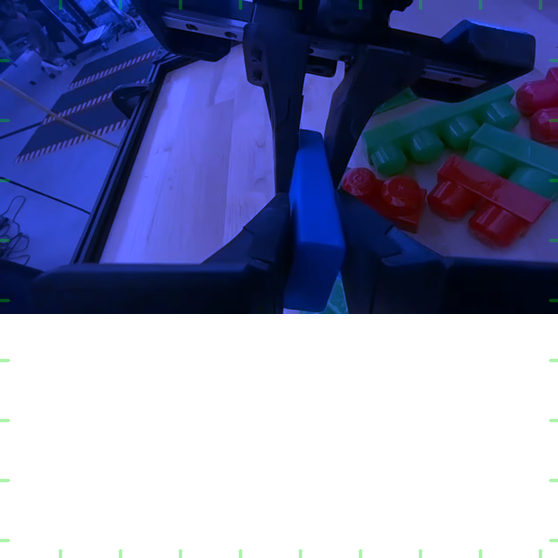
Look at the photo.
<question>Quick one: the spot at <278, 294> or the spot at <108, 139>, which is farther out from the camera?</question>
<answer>spot at <108, 139></answer>
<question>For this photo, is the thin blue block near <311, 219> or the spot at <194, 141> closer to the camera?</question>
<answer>thin blue block near <311, 219></answer>
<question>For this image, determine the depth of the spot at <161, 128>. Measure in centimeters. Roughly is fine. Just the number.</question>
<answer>44</answer>
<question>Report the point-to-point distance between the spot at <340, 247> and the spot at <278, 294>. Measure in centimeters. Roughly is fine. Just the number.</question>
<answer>2</answer>
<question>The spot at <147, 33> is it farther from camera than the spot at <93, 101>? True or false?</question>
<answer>true</answer>
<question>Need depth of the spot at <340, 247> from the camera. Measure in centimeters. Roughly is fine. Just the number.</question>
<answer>8</answer>
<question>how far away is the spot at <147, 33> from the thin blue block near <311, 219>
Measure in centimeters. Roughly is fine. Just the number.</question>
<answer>412</answer>
